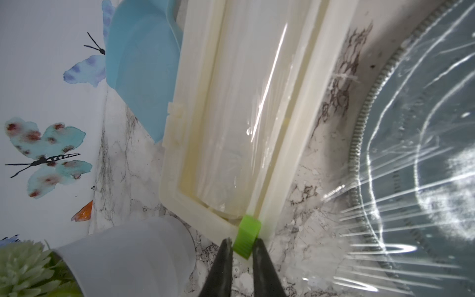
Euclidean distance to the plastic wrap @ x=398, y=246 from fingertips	12.8cm.
